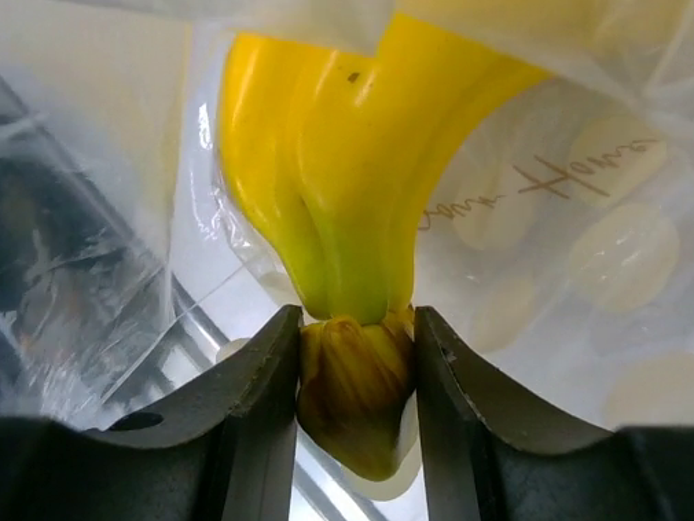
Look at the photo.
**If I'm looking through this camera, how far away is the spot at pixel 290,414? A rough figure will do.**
5 in

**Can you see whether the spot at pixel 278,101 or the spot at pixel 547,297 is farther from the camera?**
the spot at pixel 547,297

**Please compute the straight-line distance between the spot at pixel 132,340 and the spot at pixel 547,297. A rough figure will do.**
9 in

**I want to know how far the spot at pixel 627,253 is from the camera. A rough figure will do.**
6 in

